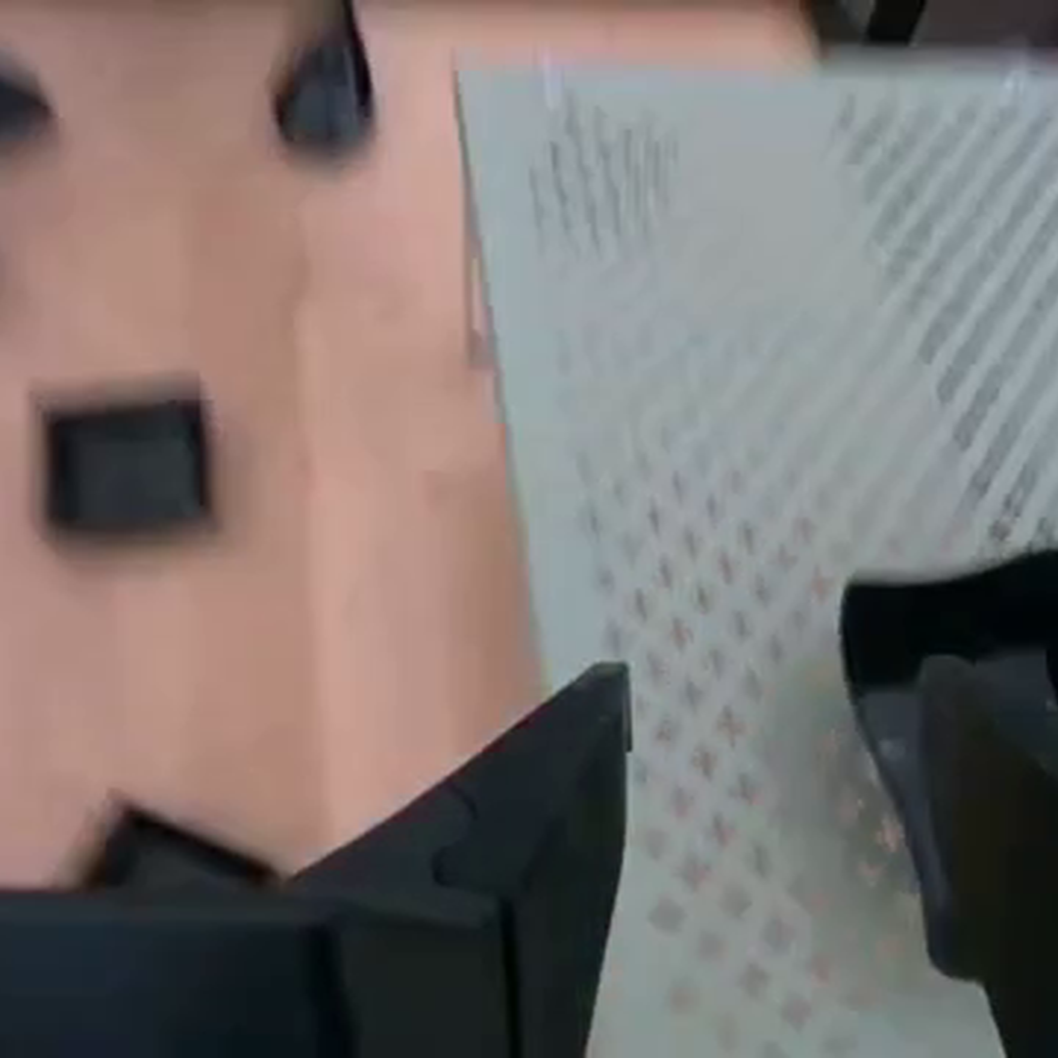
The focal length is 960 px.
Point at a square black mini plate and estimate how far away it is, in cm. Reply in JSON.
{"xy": [124, 451], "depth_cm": 37.9}
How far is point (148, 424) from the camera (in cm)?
38.0
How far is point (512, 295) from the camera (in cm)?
27.0
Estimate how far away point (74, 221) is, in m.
0.430
